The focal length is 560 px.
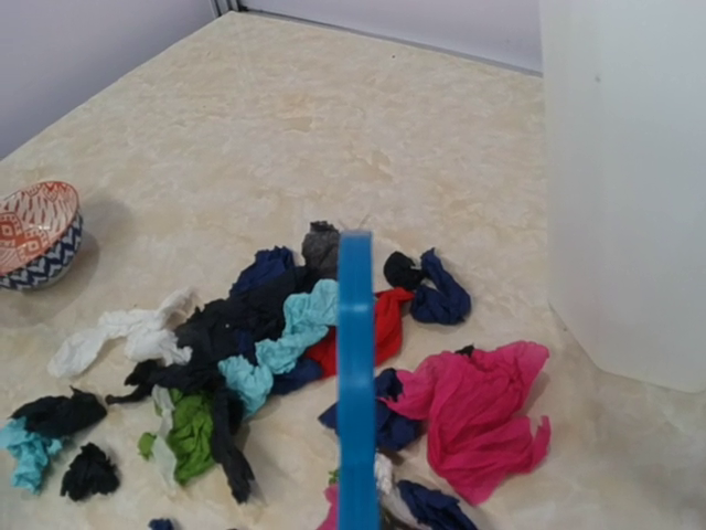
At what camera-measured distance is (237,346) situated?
380mm

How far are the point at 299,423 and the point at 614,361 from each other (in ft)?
0.658

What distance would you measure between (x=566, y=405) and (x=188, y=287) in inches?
11.58

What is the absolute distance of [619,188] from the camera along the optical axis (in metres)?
0.230

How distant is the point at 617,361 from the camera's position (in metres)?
0.322

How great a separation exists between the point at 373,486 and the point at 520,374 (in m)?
0.228

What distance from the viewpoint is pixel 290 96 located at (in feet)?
2.027

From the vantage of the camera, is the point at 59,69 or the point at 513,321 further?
the point at 59,69

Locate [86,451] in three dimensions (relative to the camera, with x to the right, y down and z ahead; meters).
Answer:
(-0.170, 0.121, 0.336)

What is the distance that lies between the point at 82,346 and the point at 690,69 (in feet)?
1.390

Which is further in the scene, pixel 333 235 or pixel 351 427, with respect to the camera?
pixel 333 235

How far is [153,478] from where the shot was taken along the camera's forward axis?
0.336 m

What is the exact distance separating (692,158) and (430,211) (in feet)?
0.903

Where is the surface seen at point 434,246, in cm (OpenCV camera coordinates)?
(6.7, -1.4, 43.2)

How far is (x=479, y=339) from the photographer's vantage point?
14.55 inches

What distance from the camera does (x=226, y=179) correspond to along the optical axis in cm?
53.2

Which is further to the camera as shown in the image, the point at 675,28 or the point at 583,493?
the point at 583,493

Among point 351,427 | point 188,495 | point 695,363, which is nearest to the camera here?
point 351,427

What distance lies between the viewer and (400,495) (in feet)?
0.949

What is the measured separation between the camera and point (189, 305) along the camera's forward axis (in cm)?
43.1

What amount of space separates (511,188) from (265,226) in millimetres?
212

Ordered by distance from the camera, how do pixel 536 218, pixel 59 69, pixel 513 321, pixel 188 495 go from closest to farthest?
pixel 188 495
pixel 513 321
pixel 536 218
pixel 59 69

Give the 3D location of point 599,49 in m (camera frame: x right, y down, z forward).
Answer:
(0.095, -0.081, 0.193)
